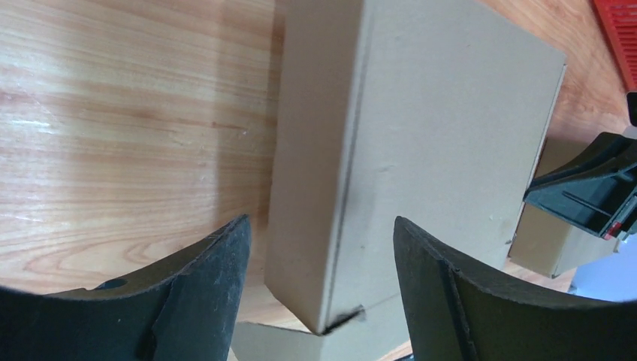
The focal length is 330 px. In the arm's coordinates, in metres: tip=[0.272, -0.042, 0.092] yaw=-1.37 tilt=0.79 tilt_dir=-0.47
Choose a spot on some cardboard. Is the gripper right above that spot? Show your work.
Cardboard: at (553, 247)
Where the gripper would land: (292, 202)
Offset right in the picture ~ 0.408 m
Offset up in the picture ~ -0.149 m
Picture right, in the arm's axes = (cos(yaw), sin(yaw)) = (cos(-1.37), sin(-1.37)) = (0.199, -0.980)
Picture up, in the arm's axes = (-sin(yaw), cos(yaw)) = (0.980, 0.199)
Move = offset right * picture right + offset up * picture up = 0.408 * (0.199, -0.980) + (-0.149) * (0.980, 0.199) = (-0.065, -0.429) m
Goal = tip + move = (0.272, -0.042) + (-0.065, -0.429) = (0.207, -0.471) m
Length of the move = sqrt((-0.065)**2 + (-0.429)**2) = 0.434 m
Lined up (within 0.02 m)? 0.434 >= 0.02, so no
